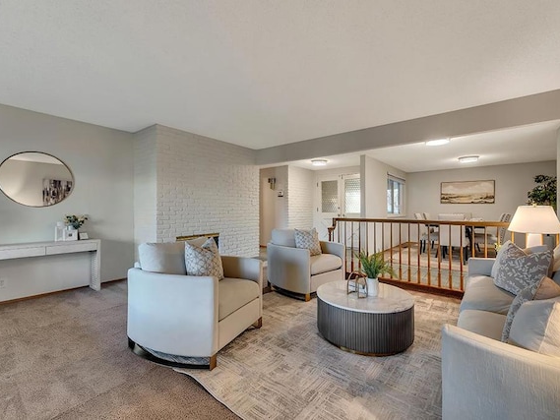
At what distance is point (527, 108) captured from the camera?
9.32 ft

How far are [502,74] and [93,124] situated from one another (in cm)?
502

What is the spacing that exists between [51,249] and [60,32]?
255cm

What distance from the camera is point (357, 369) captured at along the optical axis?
1.86 m

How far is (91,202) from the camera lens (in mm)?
3950

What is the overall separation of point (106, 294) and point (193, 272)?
83.2 inches

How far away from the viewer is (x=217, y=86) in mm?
2688

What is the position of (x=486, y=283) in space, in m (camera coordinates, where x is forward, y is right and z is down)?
(2.16, 1.73, 0.61)

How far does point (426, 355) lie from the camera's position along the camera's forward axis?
1997mm

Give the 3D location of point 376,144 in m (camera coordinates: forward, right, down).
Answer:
(3.94, 1.45, -0.99)

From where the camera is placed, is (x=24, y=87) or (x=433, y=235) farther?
(x=433, y=235)

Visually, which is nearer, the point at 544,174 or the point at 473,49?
the point at 473,49

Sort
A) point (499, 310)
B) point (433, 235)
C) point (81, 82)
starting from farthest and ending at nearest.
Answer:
point (433, 235), point (81, 82), point (499, 310)

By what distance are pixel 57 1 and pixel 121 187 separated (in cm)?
299

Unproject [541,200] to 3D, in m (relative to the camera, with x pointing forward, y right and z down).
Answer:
(5.33, 5.42, -0.20)

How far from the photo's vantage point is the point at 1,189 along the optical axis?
3.28 metres

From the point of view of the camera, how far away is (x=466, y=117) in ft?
10.6

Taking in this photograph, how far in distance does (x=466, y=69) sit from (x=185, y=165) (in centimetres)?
375

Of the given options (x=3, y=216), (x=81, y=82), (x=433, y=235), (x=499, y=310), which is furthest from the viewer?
(x=433, y=235)

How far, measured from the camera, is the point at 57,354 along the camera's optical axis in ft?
7.01

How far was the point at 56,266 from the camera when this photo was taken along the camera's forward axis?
3.65 m

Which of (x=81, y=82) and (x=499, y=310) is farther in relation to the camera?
(x=81, y=82)

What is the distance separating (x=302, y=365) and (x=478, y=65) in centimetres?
285
